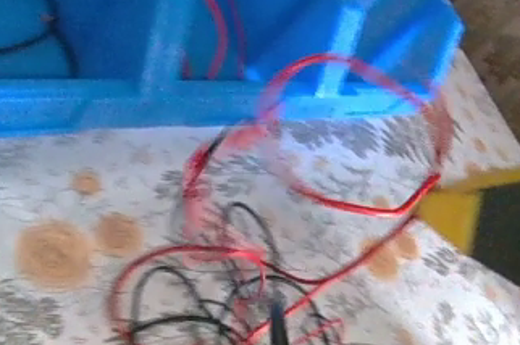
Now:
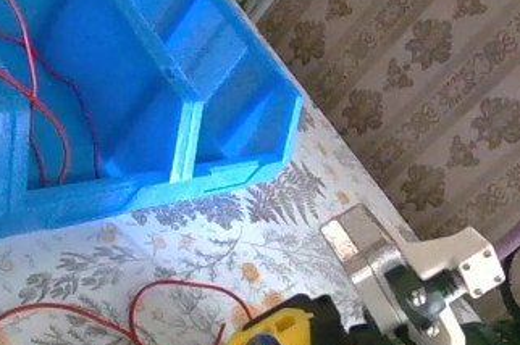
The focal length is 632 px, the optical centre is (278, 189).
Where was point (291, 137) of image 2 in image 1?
[443, 69]
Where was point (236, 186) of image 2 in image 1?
[376, 113]
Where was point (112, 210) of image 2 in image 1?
[253, 117]
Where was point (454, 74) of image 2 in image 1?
out of view
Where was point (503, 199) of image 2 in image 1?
out of view
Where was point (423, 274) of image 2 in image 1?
moved
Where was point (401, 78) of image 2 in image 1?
out of view
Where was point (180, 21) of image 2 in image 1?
out of view
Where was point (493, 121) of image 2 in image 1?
out of view
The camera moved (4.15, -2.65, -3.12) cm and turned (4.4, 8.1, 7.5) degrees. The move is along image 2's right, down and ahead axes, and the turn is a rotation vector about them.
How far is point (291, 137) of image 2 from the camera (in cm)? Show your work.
In image 1: (443, 69)
Lens distortion: small
Corrected for the turn = (443, 69) rotated by (-4.4, -8.1, -7.5) degrees = (336, 107)
Shift in x = 336 − 291 = 45 px
Pixels from centre = 336 − 278 = 58 px
Depth = (focal length × move right − pixels from centre × move ahead) / shift = (632 × 4.15 − 58 × (-3.12)) / 45 = (2622.8 − (-180.96)) / 45 = 2803.76 / 45 = 62.3 cm
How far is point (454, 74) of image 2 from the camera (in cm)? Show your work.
In image 1: out of view, so can't triangulate
Depth by eye ≈ 82.5 cm
